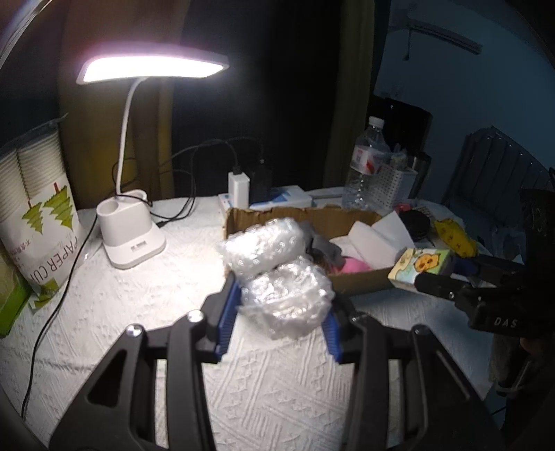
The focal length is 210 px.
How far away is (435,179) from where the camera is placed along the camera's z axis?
1.67 meters

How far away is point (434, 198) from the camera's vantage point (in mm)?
1750

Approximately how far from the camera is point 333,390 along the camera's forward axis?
6.65 inches

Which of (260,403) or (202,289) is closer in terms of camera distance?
(260,403)

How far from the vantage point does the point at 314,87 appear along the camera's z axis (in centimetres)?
81.3

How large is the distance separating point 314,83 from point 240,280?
0.98 m

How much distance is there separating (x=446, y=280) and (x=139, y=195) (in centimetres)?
40.9

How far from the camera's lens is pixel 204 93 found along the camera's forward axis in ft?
1.95

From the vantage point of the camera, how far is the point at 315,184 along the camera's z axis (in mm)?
1142

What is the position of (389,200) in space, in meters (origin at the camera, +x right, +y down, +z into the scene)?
(0.296, -0.062, 0.497)

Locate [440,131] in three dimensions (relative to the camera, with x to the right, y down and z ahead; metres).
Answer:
(1.577, -0.890, 1.434)

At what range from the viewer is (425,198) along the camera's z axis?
1816 mm

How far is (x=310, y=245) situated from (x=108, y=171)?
1.419ft

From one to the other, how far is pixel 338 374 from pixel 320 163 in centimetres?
103.4

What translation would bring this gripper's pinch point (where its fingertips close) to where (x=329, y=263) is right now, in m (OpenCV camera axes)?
(0.068, 0.016, 0.132)

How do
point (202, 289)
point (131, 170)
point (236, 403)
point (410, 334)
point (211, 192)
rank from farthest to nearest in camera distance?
point (211, 192) > point (131, 170) > point (202, 289) > point (236, 403) > point (410, 334)

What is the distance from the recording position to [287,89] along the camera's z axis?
75.5cm

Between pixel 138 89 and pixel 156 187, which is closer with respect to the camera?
pixel 138 89

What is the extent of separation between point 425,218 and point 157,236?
54.9cm

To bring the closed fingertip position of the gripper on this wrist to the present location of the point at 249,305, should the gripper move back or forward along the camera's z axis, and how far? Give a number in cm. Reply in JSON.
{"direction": "back", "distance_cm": 3.3}

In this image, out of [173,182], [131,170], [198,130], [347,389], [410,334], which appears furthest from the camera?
[198,130]

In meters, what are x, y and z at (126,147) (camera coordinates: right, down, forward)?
(-0.327, -0.168, 0.358)

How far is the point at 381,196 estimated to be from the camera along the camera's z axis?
0.52m

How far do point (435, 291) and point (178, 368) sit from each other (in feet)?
0.60

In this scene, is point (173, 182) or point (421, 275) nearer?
point (421, 275)

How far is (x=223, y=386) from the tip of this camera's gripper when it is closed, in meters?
0.14

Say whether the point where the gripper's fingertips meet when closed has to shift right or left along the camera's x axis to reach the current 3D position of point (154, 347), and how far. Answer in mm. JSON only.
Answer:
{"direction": "left", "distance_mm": 47}
